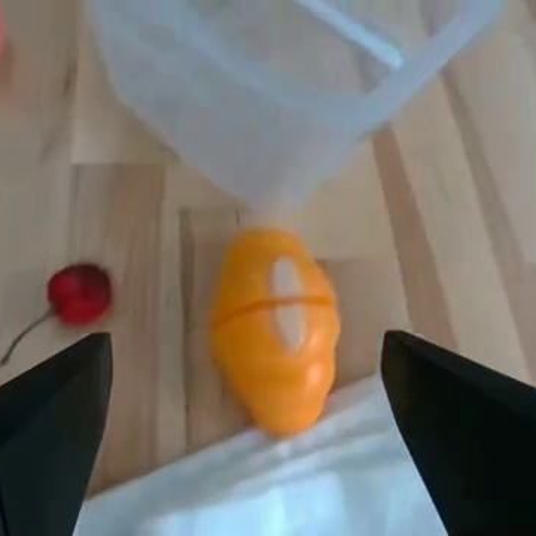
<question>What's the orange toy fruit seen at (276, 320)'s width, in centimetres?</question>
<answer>around 4.1 centimetres</answer>
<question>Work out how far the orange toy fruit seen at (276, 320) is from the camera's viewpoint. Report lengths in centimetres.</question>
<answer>around 15.0 centimetres</answer>
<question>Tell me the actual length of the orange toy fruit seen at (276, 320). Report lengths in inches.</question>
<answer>around 2.6 inches</answer>
